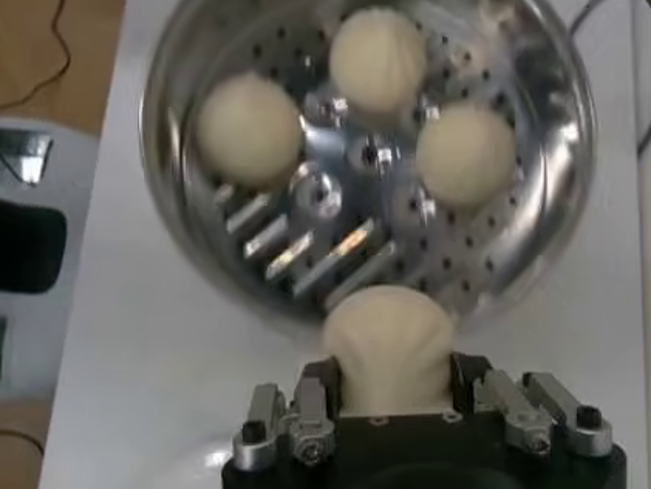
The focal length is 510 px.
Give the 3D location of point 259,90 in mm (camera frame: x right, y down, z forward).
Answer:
(-48, -112, 378)

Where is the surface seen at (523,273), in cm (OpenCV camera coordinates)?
(12.8, 1.8, 31.9)

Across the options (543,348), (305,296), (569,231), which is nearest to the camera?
(569,231)

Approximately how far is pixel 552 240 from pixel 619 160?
0.320 m

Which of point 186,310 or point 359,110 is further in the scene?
point 186,310

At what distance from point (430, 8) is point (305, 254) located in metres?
0.228

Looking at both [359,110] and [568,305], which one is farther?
[568,305]

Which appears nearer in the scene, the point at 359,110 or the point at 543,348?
the point at 359,110

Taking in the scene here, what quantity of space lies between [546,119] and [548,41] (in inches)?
2.19

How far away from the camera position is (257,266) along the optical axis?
1.277ft

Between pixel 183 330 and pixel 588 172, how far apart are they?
1.309ft

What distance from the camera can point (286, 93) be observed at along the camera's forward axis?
416 mm

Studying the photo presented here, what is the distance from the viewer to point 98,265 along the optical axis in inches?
21.19

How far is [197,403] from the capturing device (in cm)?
51.1

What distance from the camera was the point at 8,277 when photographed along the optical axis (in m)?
0.977

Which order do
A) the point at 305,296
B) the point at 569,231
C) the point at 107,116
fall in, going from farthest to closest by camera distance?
1. the point at 107,116
2. the point at 305,296
3. the point at 569,231

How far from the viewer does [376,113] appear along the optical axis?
399mm

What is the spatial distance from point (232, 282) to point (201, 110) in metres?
0.128

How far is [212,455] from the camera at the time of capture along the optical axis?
48.5 cm

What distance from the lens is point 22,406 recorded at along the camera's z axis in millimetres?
1201

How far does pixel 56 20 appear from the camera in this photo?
55.67 inches

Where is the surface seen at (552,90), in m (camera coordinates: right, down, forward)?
(0.166, -0.112, 0.359)

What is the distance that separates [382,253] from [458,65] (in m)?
0.169
